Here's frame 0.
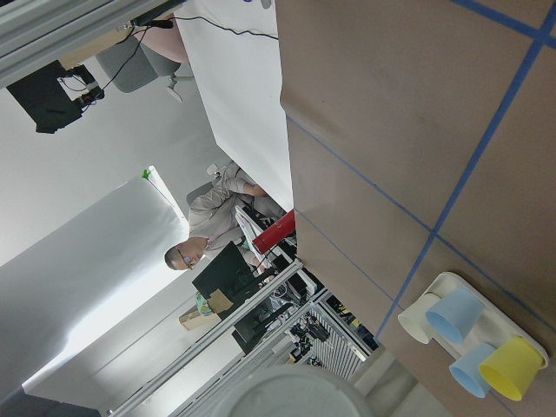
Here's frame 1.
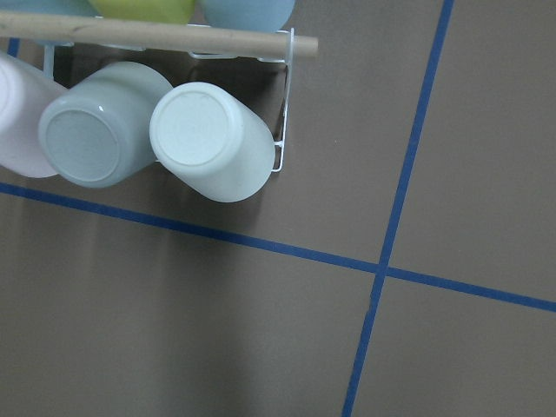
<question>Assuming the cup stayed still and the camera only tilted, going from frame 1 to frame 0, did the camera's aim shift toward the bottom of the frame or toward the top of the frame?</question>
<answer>toward the top of the frame</answer>
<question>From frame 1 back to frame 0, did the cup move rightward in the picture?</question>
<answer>yes</answer>
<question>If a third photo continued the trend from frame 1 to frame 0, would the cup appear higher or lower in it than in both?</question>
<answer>lower</answer>
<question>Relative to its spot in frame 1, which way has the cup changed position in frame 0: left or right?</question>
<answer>right</answer>
